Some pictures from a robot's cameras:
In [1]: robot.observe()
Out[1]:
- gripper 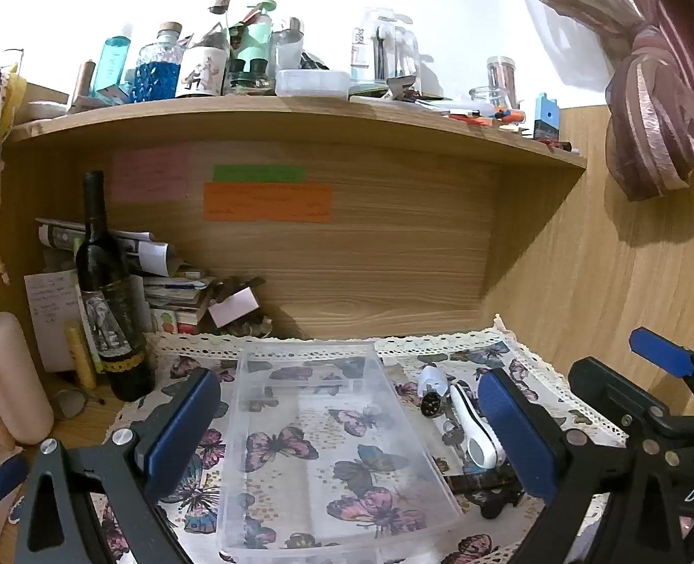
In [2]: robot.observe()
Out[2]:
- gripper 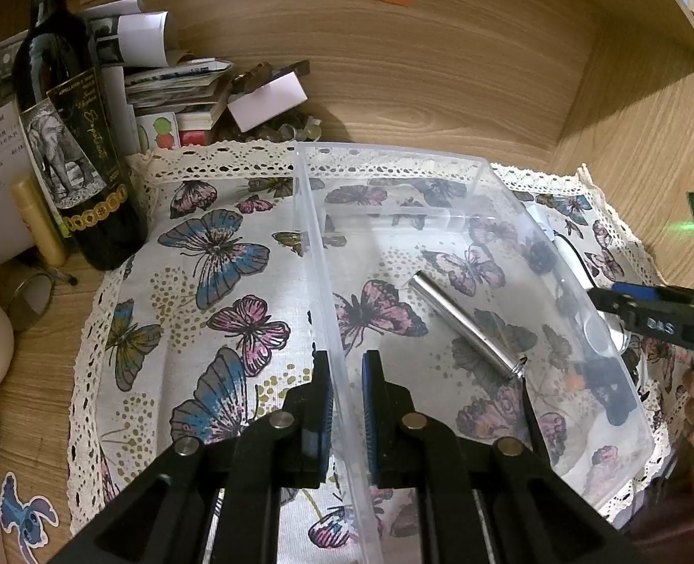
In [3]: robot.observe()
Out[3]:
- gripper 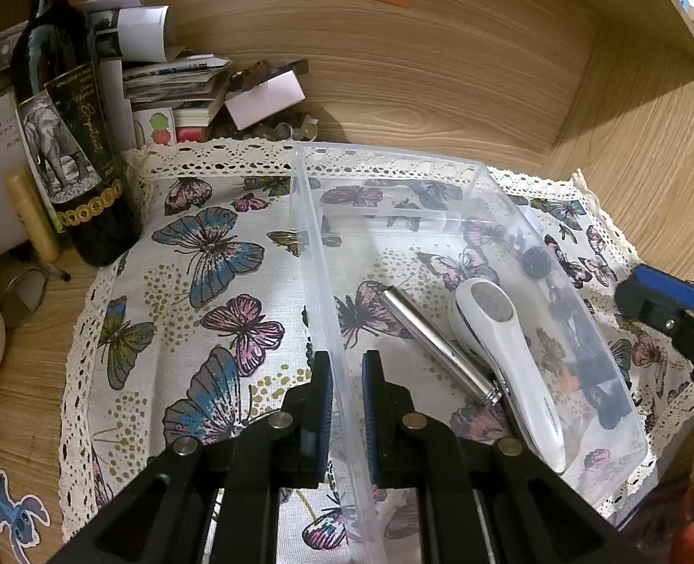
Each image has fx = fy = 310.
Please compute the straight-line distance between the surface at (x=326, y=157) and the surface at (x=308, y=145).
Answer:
0.018 metres
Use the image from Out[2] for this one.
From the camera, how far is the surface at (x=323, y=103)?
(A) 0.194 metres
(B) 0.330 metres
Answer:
(B)
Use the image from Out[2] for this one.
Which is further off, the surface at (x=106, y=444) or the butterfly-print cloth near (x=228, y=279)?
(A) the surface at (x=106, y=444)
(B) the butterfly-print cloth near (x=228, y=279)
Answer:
(B)
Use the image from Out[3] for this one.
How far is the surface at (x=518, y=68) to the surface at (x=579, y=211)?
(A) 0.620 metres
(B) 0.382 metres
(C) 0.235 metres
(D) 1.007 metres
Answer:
(C)
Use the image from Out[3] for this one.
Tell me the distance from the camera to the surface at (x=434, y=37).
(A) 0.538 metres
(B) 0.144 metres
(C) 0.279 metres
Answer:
(C)
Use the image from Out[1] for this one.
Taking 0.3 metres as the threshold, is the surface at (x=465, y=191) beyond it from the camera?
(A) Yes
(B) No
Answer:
(A)
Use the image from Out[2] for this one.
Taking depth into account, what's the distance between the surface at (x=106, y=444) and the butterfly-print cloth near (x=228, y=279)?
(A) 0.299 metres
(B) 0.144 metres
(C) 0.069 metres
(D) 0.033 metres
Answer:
(B)
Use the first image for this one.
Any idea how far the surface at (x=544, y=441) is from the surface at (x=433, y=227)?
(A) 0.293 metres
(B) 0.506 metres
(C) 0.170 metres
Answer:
(B)
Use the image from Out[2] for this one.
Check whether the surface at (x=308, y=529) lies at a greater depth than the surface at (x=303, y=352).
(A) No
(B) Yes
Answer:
(A)
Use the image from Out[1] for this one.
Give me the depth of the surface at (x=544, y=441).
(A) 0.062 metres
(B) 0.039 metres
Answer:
(A)
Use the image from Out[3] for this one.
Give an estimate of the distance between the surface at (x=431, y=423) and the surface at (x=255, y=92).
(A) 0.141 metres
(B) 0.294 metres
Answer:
(B)
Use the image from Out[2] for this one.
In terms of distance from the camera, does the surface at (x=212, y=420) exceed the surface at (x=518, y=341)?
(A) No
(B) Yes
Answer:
(A)
